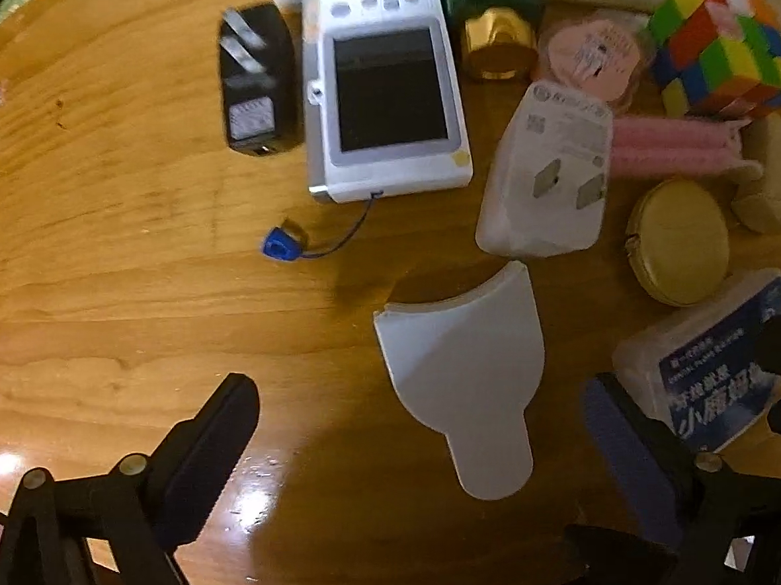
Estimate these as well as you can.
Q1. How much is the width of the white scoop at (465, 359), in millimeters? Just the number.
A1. 48

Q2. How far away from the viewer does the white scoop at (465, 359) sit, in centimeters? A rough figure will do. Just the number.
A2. 13

